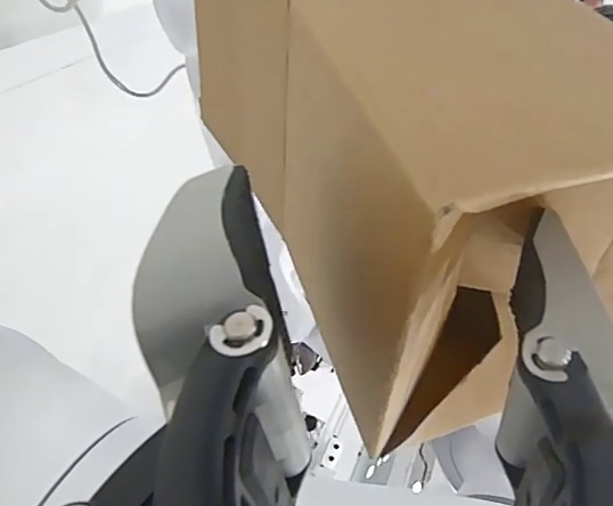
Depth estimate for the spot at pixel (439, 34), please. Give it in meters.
0.115 meters

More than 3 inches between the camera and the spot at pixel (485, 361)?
yep

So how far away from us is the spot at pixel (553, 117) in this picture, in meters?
0.093 meters

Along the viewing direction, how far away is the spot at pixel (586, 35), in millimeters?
120 millimeters

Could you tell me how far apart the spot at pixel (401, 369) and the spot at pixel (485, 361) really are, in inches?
1.3 inches

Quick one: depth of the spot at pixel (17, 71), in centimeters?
154.0 centimeters

